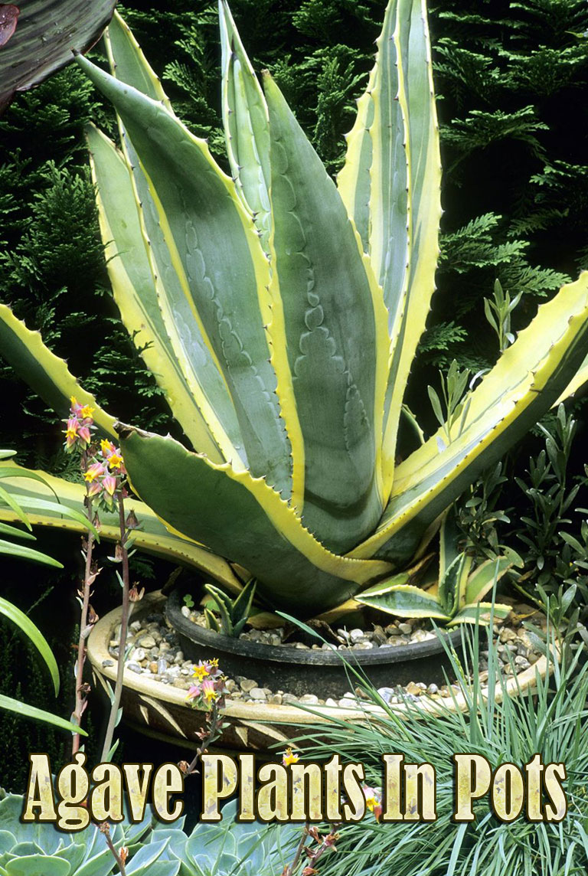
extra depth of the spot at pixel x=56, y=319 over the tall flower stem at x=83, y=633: 60 cm
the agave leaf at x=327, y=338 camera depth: 128 cm
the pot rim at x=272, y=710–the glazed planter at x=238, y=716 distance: 4 cm
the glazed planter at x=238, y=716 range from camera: 129 cm
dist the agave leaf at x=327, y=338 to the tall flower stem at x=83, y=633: 40 cm
